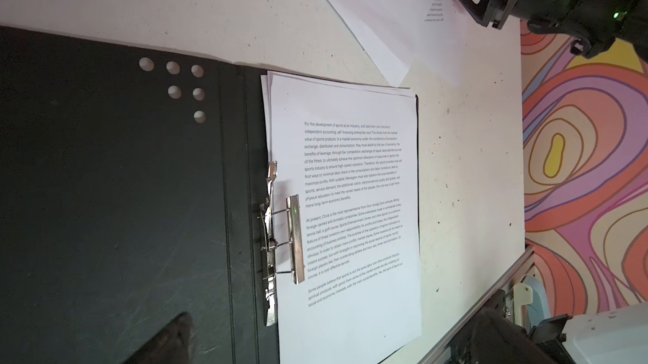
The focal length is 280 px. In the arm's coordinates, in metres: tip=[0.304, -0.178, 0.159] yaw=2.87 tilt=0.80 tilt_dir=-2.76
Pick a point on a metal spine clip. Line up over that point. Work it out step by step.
Metal spine clip: at (293, 202)
Where the gripper would land: (203, 244)
Offset right in the image ≈ 0.063 m
Offset up in the image ≈ 0.026 m
Image right, in the arm's axes = (cos(yaw), sin(yaw)) = (cos(2.87), sin(2.87)) = (-0.963, 0.268)
Image up, in the arm's axes = (-sin(yaw), cos(yaw)) = (-0.268, -0.963)
Move = offset right × image right + offset up × image up = 0.063 × (-0.963, 0.268) + 0.026 × (-0.268, -0.963) = (-0.068, -0.008) m
New position = tip + move = (0.304, -0.178) + (-0.068, -0.008) = (0.236, -0.186) m
Length of the move = √((-0.068)² + (-0.008)²) = 0.068 m
Lined up before the move (within 0.02 m)? 0.068 ≥ 0.02, so no
